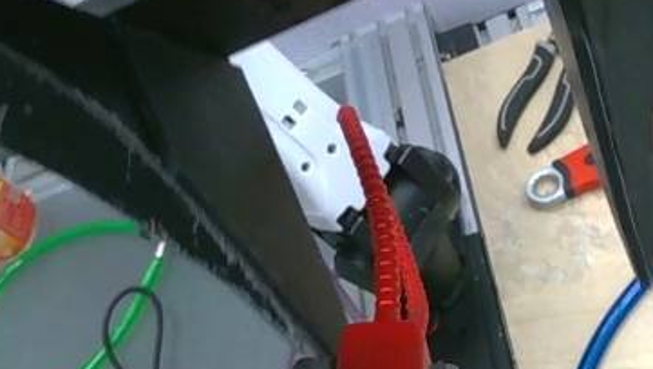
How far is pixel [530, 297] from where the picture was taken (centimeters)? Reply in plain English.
The estimated depth of pixel [530, 297] from the camera is 54.7 cm.
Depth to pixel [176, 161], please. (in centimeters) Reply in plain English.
In this image, the depth of pixel [176, 161] is roughly 13.7 cm.
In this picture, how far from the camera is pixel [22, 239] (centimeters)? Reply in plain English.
From where the picture was taken, pixel [22, 239] is about 81.4 cm away.
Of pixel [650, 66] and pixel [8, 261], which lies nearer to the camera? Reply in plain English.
Between pixel [650, 66] and pixel [8, 261], the one more in the foreground is pixel [650, 66].
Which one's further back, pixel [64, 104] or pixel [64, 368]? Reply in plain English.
Between pixel [64, 104] and pixel [64, 368], the greater distance from the camera belongs to pixel [64, 368].
